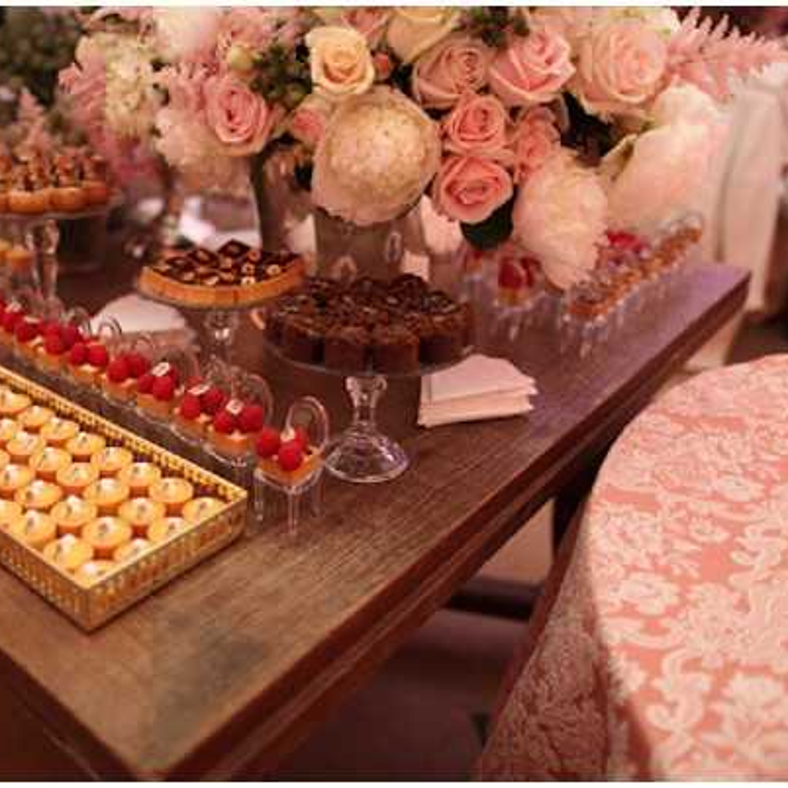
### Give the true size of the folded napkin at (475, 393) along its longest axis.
approximately 0.4 feet

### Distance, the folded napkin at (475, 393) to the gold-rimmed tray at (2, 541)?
approximately 1.8 feet

